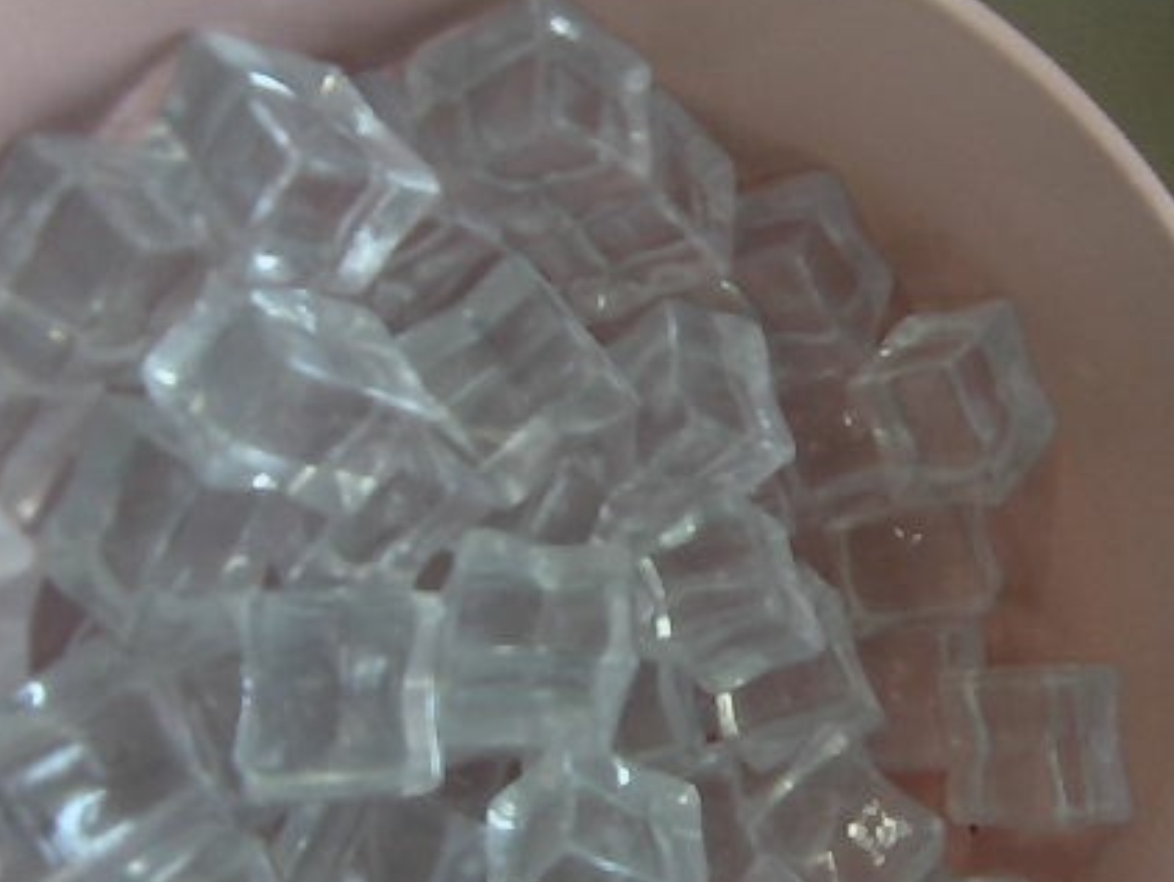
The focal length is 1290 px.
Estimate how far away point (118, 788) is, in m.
0.15
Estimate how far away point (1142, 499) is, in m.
0.19
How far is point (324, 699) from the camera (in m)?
0.16
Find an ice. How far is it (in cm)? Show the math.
Pixel: (1036, 763)
Opposite edges: (950, 751), (1120, 745)
Size in the image = √((1120 - 950)² + (751 - 745)²) = 170 px
Real size ≈ 2.6 cm
Distance from the camera = focal length × real size / size in the image = 1290 × 2.6 / 170 = 19.7 cm
